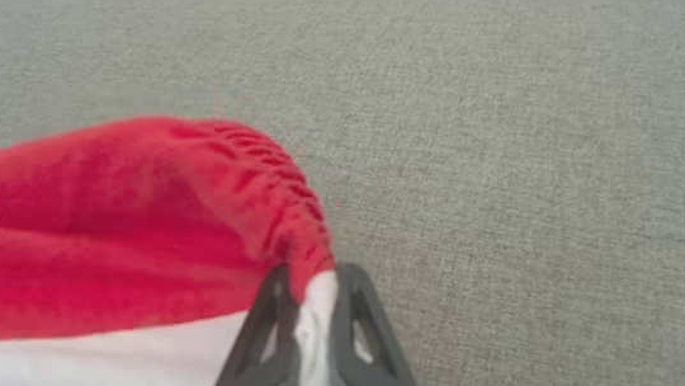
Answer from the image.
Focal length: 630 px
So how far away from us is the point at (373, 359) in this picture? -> The depth is 7.9 cm.
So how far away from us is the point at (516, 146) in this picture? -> The depth is 19.1 cm.
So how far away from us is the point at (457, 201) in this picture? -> The depth is 17.7 cm.
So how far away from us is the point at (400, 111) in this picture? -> The depth is 21.1 cm.
